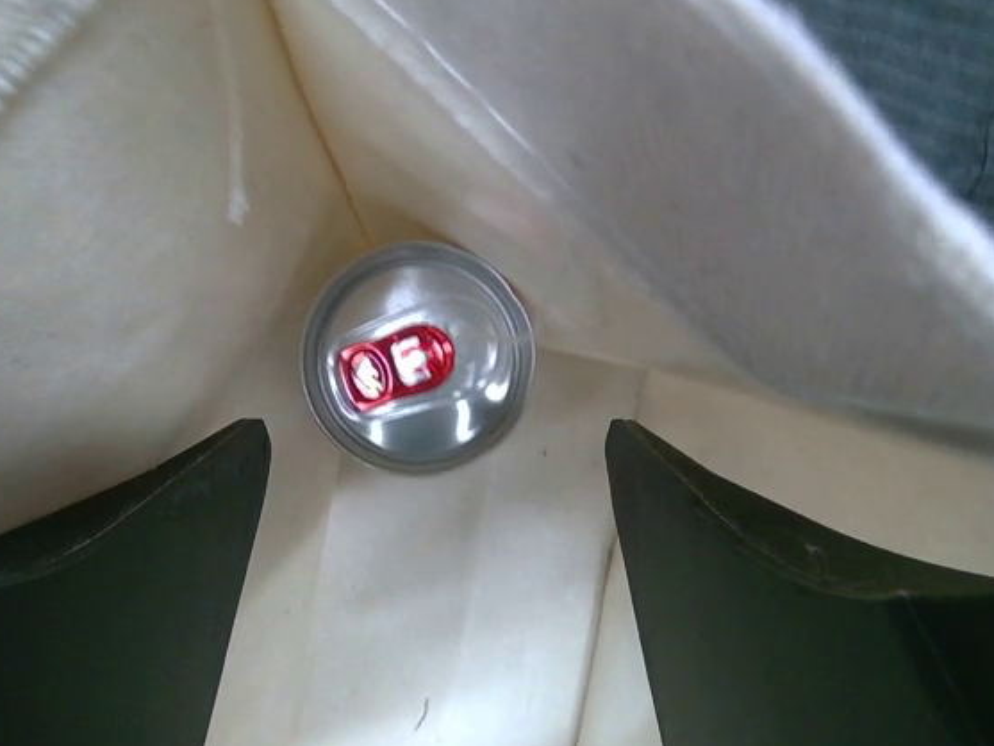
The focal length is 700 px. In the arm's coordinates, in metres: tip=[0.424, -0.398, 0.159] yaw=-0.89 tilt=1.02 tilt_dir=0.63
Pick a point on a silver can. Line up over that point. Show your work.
Silver can: pixel (418, 347)
Spot straight below the gripper: (435, 439)
Gap right in the image ≈ -0.003 m
Gap up in the image ≈ 0.020 m
Image right, in the arm's axes = (cos(yaw), sin(yaw)) = (cos(-0.89), sin(-0.89)) = (0.629, -0.777)
Image up, in the arm's axes = (-sin(yaw), cos(yaw)) = (0.777, 0.629)
Move = gap right × image right + gap up × image up = -0.003 × (0.629, -0.777) + 0.020 × (0.777, 0.629) = (0.014, 0.015) m
New position = tip + move = (0.424, -0.398) + (0.014, 0.015) = (0.438, -0.383) m
Distance to move = √(0.014² + 0.015²) = 0.021 m
Lined up before the move (within 0.02 m)? 0.021 ≥ 0.02, so no
